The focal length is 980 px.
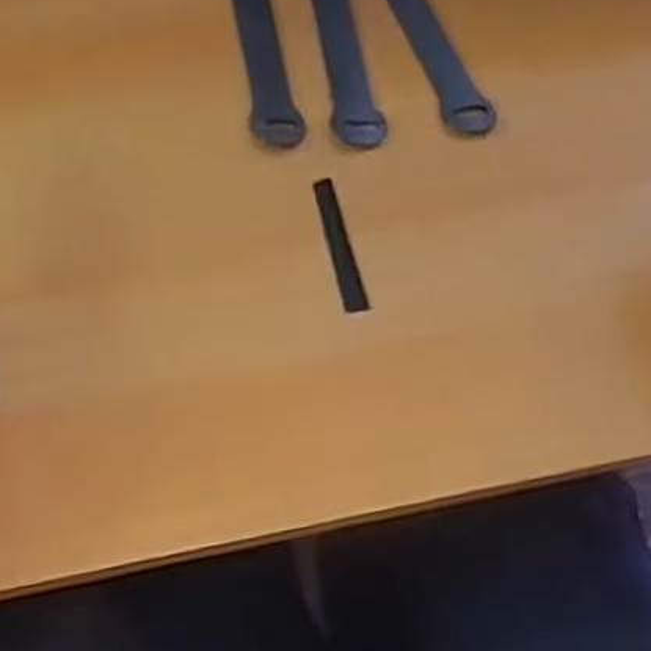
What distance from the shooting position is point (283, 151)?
482mm

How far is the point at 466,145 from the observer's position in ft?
1.62

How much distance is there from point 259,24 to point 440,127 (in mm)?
116

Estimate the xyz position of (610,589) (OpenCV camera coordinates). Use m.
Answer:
(0.123, 0.114, 0.436)

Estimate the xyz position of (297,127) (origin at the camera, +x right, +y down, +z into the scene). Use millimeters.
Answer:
(-14, -98, 486)

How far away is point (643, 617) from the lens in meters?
0.43

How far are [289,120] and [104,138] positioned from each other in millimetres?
93

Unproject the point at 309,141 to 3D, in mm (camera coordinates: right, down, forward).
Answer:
(-8, -91, 484)

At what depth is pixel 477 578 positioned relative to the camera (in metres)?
0.46

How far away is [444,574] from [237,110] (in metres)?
0.25

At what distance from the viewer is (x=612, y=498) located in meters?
0.45

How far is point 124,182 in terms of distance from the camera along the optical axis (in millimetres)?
472

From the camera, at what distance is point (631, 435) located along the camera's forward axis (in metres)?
0.44

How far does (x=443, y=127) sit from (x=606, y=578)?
0.22 metres

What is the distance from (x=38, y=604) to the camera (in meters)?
0.44

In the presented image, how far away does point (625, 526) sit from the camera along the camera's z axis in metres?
0.45

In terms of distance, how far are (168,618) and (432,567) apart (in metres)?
0.12
